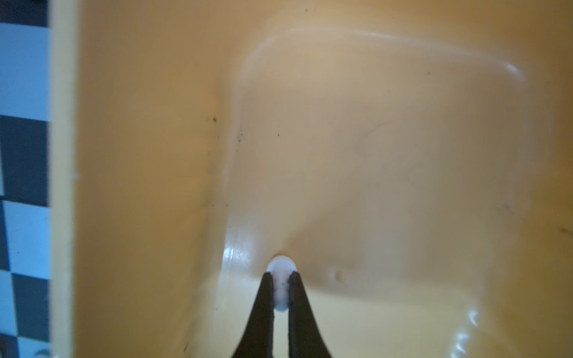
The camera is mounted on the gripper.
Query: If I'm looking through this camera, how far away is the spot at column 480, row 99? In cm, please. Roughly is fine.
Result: 9 cm
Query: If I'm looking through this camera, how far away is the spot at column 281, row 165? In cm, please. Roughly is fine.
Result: 10 cm
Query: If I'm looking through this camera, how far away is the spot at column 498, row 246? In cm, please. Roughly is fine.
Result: 9 cm
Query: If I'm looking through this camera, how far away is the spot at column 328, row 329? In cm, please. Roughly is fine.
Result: 11 cm
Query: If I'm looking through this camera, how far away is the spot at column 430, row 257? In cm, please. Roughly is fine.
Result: 10 cm
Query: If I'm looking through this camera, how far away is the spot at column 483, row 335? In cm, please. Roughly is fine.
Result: 10 cm
